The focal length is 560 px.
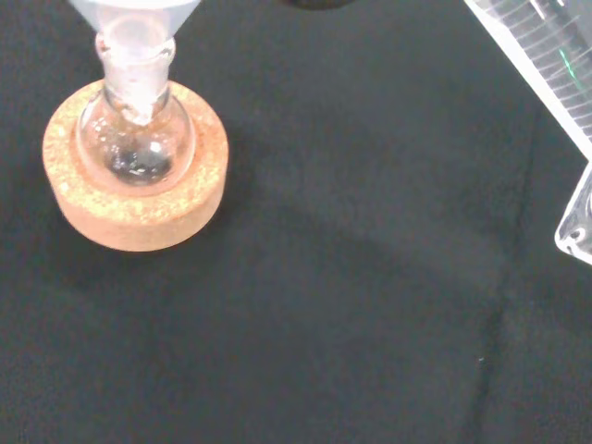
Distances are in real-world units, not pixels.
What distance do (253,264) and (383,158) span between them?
0.099 m

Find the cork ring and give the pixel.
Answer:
[140,217]

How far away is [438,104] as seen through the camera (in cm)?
34.2

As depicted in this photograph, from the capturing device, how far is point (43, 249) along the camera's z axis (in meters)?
0.254

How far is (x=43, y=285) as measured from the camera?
0.812ft

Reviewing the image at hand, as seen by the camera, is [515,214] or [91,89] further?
[515,214]

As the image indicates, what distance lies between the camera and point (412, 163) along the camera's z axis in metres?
0.318

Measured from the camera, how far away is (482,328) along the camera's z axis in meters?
0.282

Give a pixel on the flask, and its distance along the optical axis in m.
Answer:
(135, 142), 0.231 m

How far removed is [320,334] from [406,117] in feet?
0.473

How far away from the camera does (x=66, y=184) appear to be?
23.8cm

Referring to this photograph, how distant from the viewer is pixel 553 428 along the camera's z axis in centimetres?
26.6

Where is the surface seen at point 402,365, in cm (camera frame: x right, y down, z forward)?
(4.9, 6.7, 26.5)

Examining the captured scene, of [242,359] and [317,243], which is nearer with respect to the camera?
[242,359]

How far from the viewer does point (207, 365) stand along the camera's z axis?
0.808 ft

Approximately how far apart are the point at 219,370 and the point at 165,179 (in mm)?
86

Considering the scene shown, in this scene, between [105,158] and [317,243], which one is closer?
[105,158]

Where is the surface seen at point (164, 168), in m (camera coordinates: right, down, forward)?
(-0.058, -0.023, 0.242)

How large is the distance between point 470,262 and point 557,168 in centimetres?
9.2
